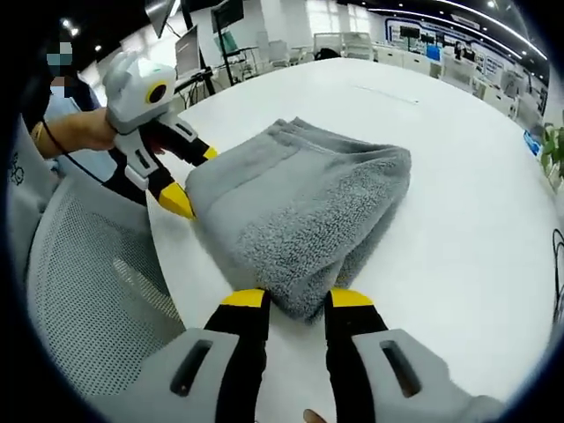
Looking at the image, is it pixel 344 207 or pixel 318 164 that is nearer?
pixel 344 207

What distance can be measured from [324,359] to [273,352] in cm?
4.0

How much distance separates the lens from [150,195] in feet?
0.862

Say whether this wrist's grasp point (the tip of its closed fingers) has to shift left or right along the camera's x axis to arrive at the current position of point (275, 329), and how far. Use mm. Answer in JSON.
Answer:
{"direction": "left", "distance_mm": 25}

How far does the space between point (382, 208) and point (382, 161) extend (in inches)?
1.57

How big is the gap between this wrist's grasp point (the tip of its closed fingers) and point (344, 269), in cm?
3.1

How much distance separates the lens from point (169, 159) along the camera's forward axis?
33.3 cm

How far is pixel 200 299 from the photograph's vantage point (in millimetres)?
146

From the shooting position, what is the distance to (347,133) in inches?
10.68

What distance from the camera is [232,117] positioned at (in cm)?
39.6

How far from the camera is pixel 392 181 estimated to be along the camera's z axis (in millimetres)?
132

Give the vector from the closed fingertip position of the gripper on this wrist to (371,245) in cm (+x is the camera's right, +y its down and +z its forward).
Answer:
(5.9, -2.0, 2.5)

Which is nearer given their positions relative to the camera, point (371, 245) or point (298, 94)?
point (371, 245)

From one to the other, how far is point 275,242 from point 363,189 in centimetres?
7.2

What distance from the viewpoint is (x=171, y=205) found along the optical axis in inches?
6.38

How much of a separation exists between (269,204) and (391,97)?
1.449 ft

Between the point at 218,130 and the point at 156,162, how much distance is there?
0.236 meters

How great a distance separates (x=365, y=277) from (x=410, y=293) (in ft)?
0.144

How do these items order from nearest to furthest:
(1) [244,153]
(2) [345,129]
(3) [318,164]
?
(3) [318,164], (1) [244,153], (2) [345,129]

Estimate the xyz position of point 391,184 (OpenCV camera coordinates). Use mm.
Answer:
(78, -16, 131)

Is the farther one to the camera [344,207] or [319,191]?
[319,191]

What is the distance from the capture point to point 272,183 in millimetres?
171

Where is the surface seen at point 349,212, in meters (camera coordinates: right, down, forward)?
(0.037, 0.005, 0.117)

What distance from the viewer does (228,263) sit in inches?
6.60

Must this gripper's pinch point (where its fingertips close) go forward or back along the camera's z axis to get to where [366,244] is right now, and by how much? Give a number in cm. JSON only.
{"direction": "forward", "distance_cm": 2.3}

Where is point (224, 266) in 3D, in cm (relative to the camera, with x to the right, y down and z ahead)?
(-6.6, 5.9, 16.5)

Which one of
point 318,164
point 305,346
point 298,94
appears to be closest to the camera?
point 305,346
